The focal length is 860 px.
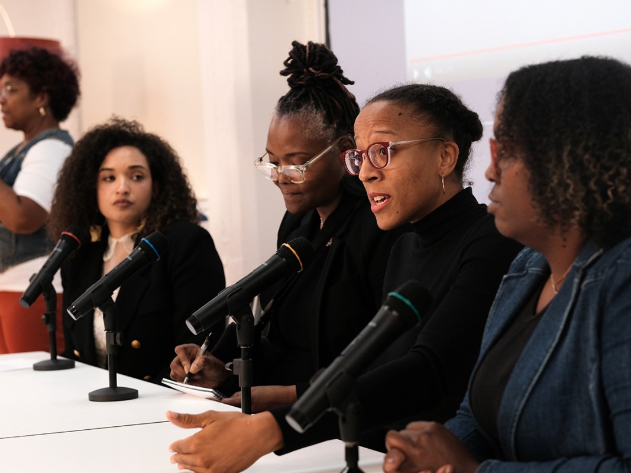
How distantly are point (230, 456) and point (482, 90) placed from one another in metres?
2.28

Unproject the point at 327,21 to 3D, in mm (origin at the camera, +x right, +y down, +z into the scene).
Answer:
(57, -1036, 4145)

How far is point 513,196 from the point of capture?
137 cm

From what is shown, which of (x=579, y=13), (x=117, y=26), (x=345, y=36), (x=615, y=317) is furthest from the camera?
(x=117, y=26)

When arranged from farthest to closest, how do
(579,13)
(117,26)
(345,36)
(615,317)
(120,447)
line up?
(117,26)
(345,36)
(579,13)
(120,447)
(615,317)

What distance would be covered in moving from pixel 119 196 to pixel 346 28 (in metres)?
1.52

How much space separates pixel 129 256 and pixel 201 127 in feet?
9.62

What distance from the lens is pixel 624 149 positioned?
4.08 feet

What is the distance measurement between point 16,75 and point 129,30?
1.59 metres

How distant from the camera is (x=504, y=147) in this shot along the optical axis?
4.50 ft

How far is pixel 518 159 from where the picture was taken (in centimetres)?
135

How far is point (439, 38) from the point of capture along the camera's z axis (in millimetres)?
3528

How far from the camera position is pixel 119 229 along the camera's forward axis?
3.15 metres

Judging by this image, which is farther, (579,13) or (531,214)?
(579,13)

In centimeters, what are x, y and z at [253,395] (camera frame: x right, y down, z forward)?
(-16, 42, 226)

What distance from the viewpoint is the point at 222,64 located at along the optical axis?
4293mm

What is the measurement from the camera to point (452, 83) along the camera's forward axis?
3.45 meters

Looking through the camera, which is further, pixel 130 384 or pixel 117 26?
pixel 117 26

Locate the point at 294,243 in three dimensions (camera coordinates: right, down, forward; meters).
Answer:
(-0.04, 0.02, 1.80)

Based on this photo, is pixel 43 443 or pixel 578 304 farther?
pixel 43 443

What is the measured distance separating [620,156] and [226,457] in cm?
78

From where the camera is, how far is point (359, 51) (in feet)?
13.0

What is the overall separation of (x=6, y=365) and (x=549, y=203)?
213 cm
